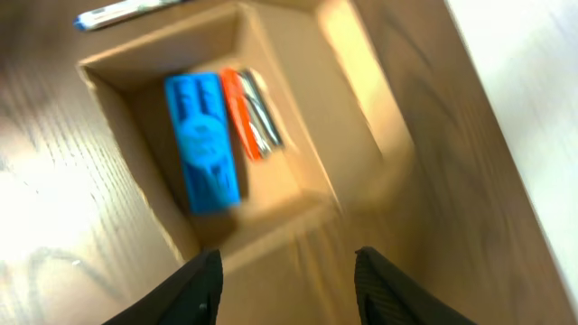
Question: Could you work out how far sideways the hand needs to shift to line up with the box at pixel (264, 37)? In cm, please. No need to be exact. Don't use digits.
Answer: two centimetres left

Question: I need the approach-axis distance from the fingertips to the box. In cm, please. No need to be exact. Don't use digits.
Answer: twenty centimetres

